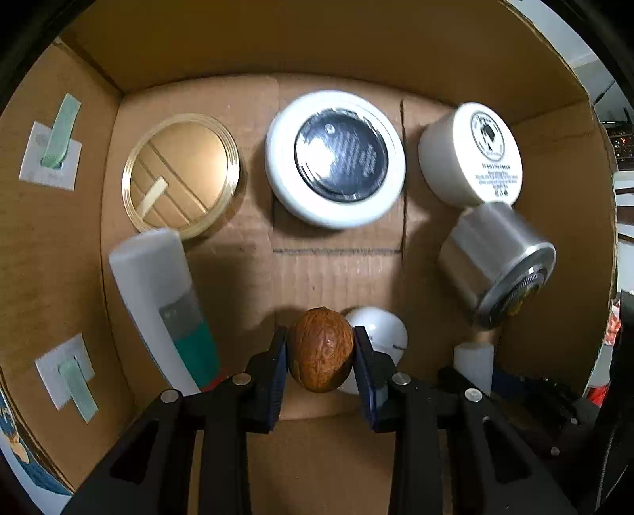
Input: The brown walnut stays where it is. Does the gold lid need to move up or down in the image to get there?
Output: down
Input: For a robot that picked up the brown walnut, which way would it carry it to reach the gold lid, left or right in the frame?
Output: left
Input: Check this for me: is the brown walnut narrower than 4 centimetres? Reply YES or NO.
Output: YES
